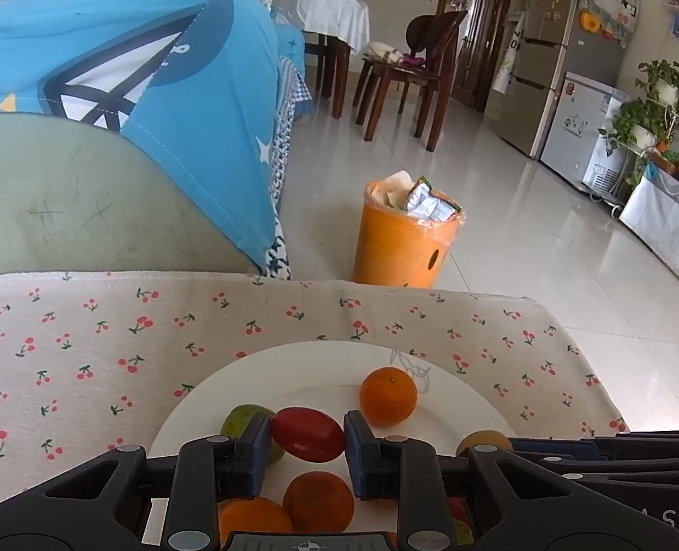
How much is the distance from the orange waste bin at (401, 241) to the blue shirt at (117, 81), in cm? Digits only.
57.1
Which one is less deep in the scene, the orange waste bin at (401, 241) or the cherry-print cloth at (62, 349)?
cherry-print cloth
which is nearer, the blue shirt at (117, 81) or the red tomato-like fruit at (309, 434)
red tomato-like fruit
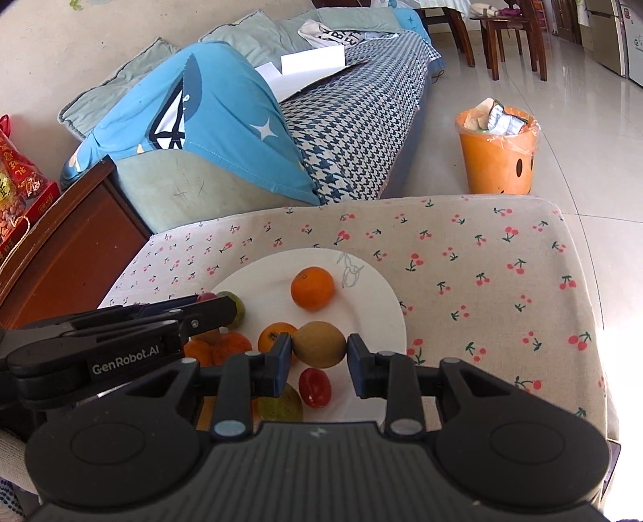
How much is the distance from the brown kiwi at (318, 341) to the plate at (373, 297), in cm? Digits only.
8.3
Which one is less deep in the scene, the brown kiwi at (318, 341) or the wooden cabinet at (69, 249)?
brown kiwi
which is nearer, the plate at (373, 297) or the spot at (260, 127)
plate at (373, 297)
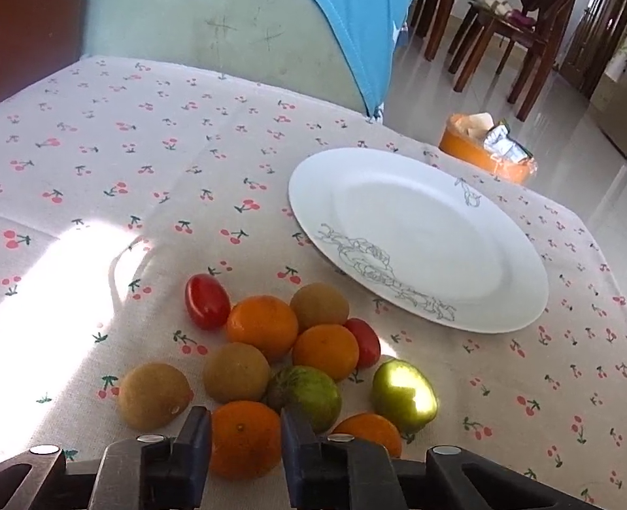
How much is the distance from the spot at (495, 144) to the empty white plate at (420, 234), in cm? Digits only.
61.0
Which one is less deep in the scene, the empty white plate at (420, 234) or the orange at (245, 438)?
orange
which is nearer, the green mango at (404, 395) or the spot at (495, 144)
green mango at (404, 395)
